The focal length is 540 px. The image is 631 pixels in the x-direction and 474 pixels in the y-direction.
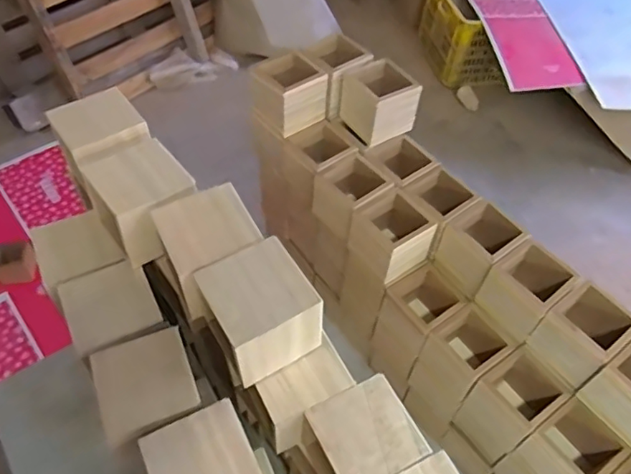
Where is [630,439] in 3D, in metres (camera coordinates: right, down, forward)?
(0.406, 0.261, 0.697)

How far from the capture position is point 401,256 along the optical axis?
0.812 m

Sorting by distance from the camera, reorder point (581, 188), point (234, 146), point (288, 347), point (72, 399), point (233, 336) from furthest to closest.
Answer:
point (581, 188)
point (234, 146)
point (72, 399)
point (288, 347)
point (233, 336)

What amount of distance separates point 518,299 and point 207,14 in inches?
84.86

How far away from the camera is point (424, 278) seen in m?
0.893

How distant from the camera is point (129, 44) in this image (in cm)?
222.1

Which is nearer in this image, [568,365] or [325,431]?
[325,431]

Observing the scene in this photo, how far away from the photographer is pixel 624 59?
2201mm

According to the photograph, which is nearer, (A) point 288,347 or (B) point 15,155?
(A) point 288,347

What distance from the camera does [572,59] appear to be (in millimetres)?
2128

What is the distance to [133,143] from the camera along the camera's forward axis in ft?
2.056

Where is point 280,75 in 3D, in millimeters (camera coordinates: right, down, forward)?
(-59, -272, 911)

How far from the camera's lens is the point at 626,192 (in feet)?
7.076

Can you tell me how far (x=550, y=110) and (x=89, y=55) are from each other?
5.972 ft

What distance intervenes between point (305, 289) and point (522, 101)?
194.7cm

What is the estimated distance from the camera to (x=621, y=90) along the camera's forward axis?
2.030 meters

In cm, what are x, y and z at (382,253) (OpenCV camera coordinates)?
(9.9, 2.4, 79.7)

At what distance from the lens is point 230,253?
52.4cm

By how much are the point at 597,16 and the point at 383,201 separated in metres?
2.153

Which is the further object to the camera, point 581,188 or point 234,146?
point 581,188

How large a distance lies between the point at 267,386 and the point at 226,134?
5.211 feet

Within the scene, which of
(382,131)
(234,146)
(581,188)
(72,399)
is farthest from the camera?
(581,188)
